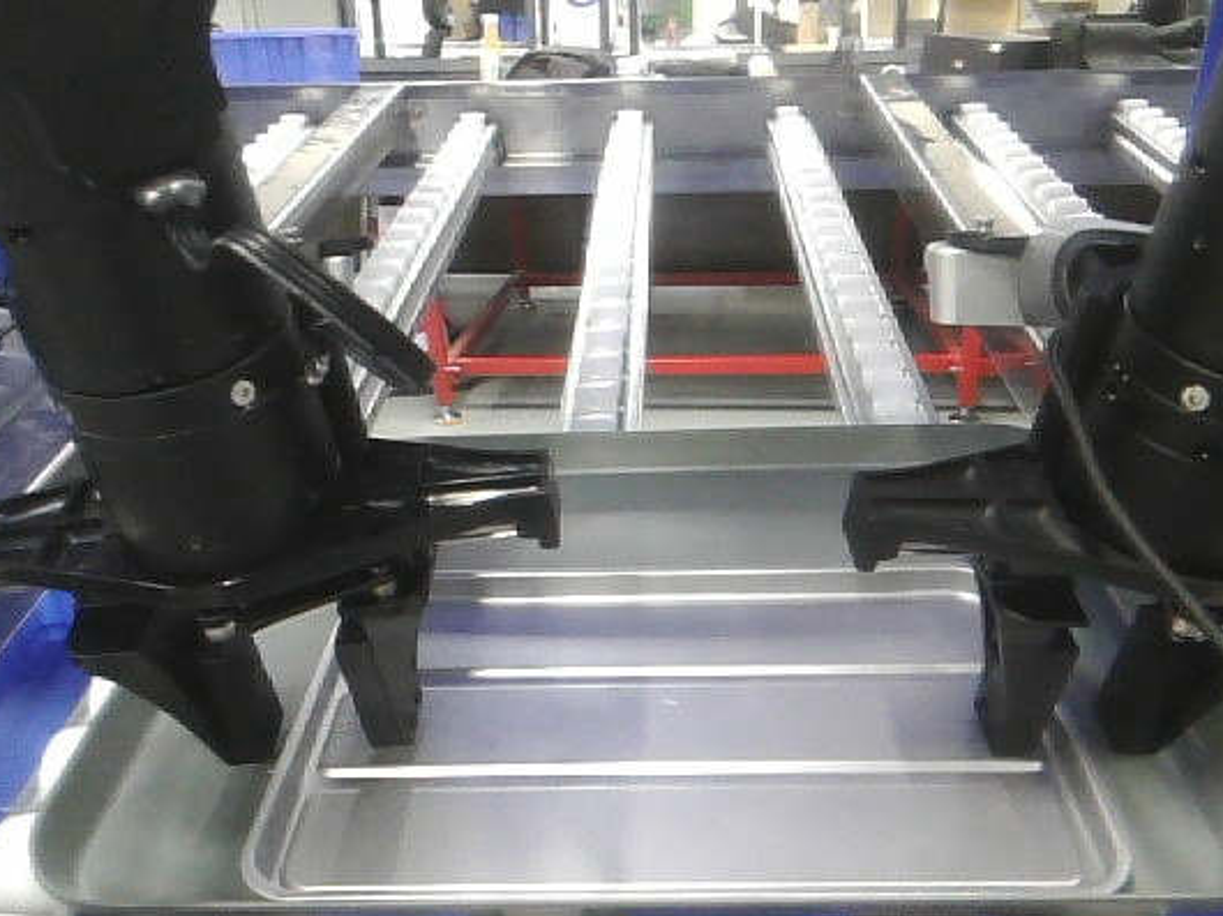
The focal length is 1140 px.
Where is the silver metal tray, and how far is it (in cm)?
(571, 732), 35.6 cm
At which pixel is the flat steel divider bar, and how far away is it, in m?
(984, 199), 0.745 m
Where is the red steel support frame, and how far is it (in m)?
(944, 328), 0.333 m
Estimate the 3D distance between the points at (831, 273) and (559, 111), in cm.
49.7
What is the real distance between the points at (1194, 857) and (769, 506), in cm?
21.4
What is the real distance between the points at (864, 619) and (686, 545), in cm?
8.4
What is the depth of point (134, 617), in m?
0.298
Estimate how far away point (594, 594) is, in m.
0.414
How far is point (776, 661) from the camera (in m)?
0.382
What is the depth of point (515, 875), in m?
0.308
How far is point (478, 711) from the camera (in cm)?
36.3
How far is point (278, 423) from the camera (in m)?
0.262
